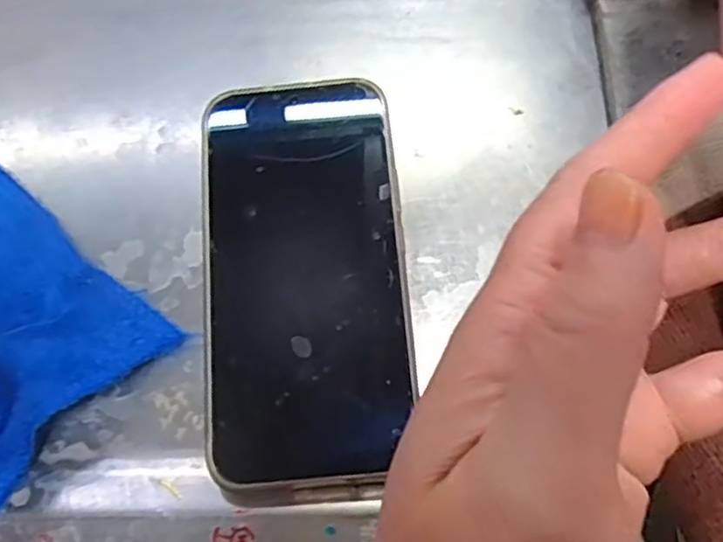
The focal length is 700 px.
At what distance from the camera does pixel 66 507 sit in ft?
0.805

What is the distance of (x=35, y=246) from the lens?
0.917 ft

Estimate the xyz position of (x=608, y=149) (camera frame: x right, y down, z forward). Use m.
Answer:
(0.055, -0.027, 0.156)

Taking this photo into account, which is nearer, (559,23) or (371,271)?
(371,271)

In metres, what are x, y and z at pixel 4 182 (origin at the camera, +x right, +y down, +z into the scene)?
(-0.149, -0.037, 0.291)

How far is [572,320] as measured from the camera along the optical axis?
0.402ft

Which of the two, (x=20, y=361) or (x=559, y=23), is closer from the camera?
(x=20, y=361)

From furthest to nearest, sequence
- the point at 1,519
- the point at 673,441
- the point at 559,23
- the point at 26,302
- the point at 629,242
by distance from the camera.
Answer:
the point at 559,23 > the point at 26,302 > the point at 1,519 > the point at 673,441 > the point at 629,242

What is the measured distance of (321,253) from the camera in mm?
263

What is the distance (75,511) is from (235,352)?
0.254 ft

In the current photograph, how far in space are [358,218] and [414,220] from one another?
25 mm

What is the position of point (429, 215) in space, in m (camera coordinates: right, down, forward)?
(0.027, -0.022, 0.279)

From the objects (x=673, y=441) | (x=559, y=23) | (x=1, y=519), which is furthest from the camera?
(x=559, y=23)

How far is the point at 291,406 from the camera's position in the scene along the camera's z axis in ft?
0.808

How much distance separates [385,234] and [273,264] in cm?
4.4

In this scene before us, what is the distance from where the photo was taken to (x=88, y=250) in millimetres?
281

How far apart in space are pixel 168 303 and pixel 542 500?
19.0 centimetres

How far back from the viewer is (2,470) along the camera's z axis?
9.81 inches

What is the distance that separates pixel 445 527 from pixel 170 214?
0.639 feet

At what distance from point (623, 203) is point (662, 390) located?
0.244ft

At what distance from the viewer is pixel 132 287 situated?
0.274m

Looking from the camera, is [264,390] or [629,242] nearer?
[629,242]

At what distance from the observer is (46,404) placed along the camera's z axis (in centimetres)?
24.3
